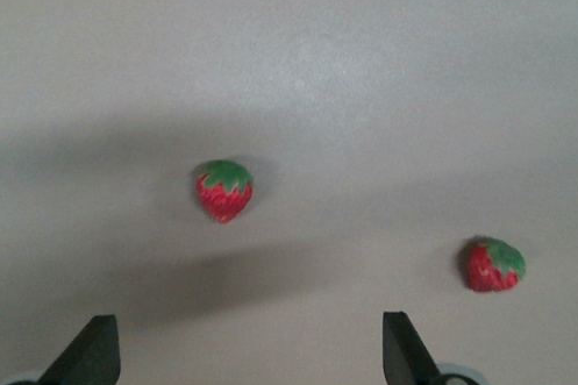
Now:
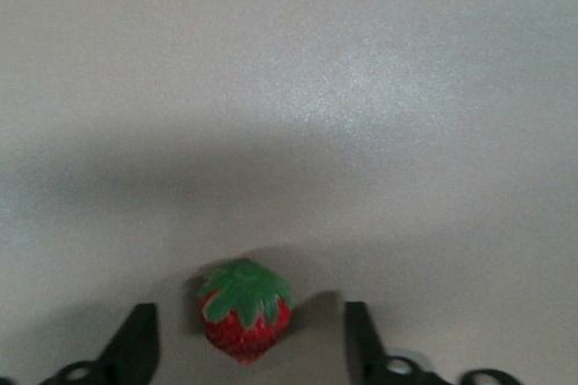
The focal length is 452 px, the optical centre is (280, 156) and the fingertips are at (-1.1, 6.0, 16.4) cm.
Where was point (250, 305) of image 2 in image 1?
[230, 181]
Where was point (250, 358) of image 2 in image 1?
[227, 218]
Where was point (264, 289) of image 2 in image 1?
[239, 174]
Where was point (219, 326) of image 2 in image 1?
[211, 190]
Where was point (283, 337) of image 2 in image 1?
[247, 208]
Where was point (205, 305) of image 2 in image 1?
[203, 179]
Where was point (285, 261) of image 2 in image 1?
[251, 164]
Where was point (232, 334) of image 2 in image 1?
[218, 195]
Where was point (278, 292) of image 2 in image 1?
[247, 177]
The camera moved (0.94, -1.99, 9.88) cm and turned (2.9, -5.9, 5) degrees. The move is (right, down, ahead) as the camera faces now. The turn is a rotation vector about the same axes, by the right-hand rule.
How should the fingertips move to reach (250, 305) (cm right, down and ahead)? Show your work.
Match in image 1: (230, 181)
Lens distortion: small
With the camera's turn undone = (230, 181) rotated by (-2.9, 5.9, -5) degrees = (280, 206)
Shift in y = 206 - 305 = -99 px
Pixels from centre = 206 - 156 = 50 px
Depth = (focal length · move down - pixels from centre · move ahead) / shift = (452 · (-1.99) - 50 · 9.88) / (-99) = (-899.48 - 494) / (-99) = -1393.48 / (-99) = 14.1 cm
Right of the camera = (x - centre x) · depth / focal length = (250 - 280) · 14.1 / 452 = -0.9 cm
Down from the camera = (y - centre y) · depth / focal length = (305 - 156) · 14.1 / 452 = 4.6 cm
Offset = (right, down, depth) - fingertips = (-0.9, 4.6, 14.1) - (-1.1, 6.0, 16.4) = (0.2, -1.4, -2.3) cm
Between the fingers? maybe
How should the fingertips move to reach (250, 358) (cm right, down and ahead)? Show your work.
Match in image 1: (227, 218)
Lens distortion: small
With the camera's turn undone = (227, 218) rotated by (-2.9, 5.9, -5) degrees = (280, 243)
Shift in y = 243 - 358 = -115 px
Pixels from centre = 243 - 156 = 87 px
Depth = (focal length · move down - pixels from centre · move ahead) / shift = (452 · (-1.99) - 87 · 9.88) / (-115) = (-899.48 - 859.56) / (-115) = -1759.04 / (-115) = 15.3 cm
Right of the camera = (x - centre x) · depth / focal length = (250 - 280) · 15.3 / 452 = -1.0 cm
Down from the camera = (y - centre y) · depth / focal length = (358 - 156) · 15.3 / 452 = 6.8 cm
Offset = (right, down, depth) - fingertips = (-1.0, 6.8, 15.3) - (-1.1, 6.0, 16.4) = (0.1, 0.8, -1.1) cm
Between the fingers? yes
